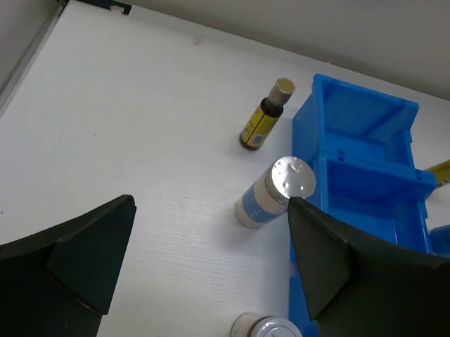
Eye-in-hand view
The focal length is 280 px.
> Let's figure out how wide the yellow label located at <260, 126> is. Report lengths in mm. Just the number.
38
> Width of the slim amber bottle located at <268, 112> please. Report lengths in mm. Just the number.
35
> Please tell me whether the blue bin located at <352, 133> or the white silver-topped cylinder located at <288, 178> is farther from the camera.
blue bin
> Estimate the camera's range to the yellow label located at <260, 126>. Report lengths in mm. Just the number.
436
